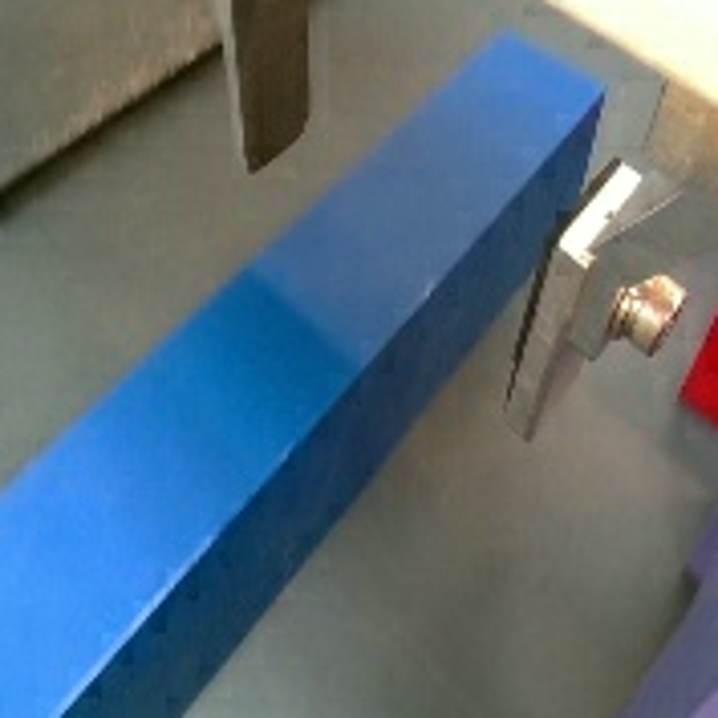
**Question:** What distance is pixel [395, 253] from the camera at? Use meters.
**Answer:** It's 0.152 m away.

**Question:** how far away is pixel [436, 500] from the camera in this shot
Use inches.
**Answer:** About 6.3 in.

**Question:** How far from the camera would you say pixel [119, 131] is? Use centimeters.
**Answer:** Close to 23.9 cm.

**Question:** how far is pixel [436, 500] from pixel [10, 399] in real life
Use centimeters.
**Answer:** About 12.1 cm apart.

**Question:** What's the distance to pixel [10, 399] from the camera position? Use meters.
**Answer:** Around 0.178 m.

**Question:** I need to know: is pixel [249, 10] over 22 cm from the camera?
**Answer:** no

